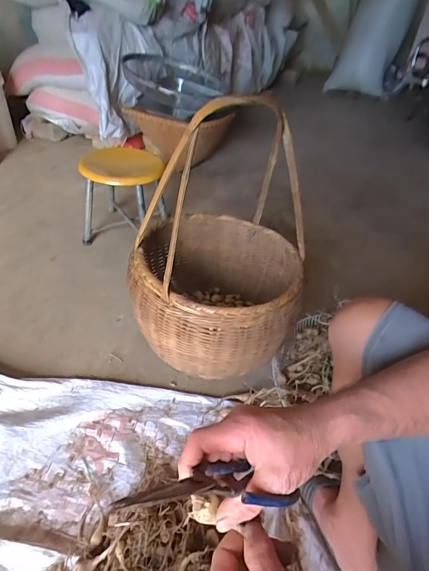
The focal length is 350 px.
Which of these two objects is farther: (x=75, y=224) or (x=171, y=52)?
(x=171, y=52)

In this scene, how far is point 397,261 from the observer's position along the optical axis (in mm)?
1389

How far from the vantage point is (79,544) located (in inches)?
23.67

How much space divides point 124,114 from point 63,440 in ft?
5.449

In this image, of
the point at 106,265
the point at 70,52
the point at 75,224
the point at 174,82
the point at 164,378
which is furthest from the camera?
the point at 174,82

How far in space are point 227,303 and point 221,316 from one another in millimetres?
394

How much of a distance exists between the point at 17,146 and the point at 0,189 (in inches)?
22.77

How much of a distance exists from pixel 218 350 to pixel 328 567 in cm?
41.7

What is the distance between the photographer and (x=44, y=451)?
0.712 m

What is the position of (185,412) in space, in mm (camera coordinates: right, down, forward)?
(-66, 290, 791)

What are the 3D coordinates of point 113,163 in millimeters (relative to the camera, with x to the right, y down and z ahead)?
(-341, -412, 1176)

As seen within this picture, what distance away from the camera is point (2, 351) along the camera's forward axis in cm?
89.4

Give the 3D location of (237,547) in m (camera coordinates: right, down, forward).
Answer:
(0.019, 0.218, 0.289)

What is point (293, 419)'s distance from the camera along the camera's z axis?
1.023ft

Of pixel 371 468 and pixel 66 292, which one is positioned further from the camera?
pixel 66 292

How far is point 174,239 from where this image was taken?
2.051ft

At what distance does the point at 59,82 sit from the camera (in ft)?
5.694

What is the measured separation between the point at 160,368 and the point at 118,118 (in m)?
1.401

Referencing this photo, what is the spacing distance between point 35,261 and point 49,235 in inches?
5.05

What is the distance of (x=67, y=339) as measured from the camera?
920 millimetres

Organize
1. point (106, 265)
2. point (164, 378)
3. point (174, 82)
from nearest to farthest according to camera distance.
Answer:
point (164, 378) < point (106, 265) < point (174, 82)

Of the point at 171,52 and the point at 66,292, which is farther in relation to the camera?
the point at 171,52

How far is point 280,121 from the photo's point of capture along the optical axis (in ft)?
2.025
